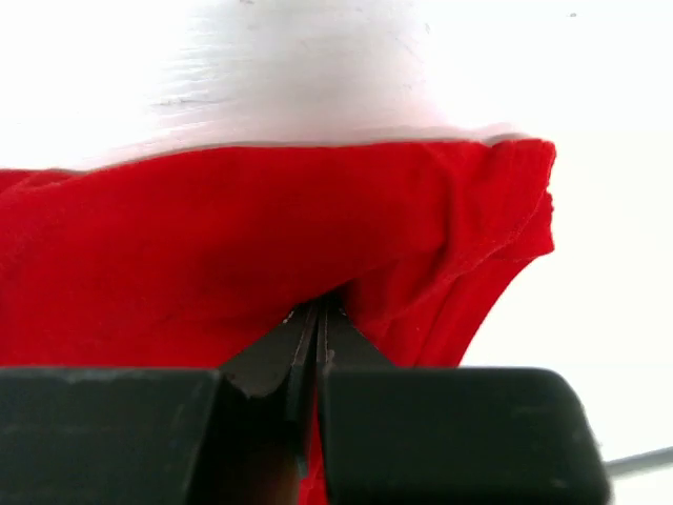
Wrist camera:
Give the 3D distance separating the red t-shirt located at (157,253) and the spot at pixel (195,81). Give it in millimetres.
Looks like 47 millimetres.

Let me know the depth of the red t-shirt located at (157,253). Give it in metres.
I'd estimate 0.116 metres.

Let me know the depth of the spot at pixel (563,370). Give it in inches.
Estimated at 8.3 inches.

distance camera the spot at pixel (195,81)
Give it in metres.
Approximately 0.101 metres.

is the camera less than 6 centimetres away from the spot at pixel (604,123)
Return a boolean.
False

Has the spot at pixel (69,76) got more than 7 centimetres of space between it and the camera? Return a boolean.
True

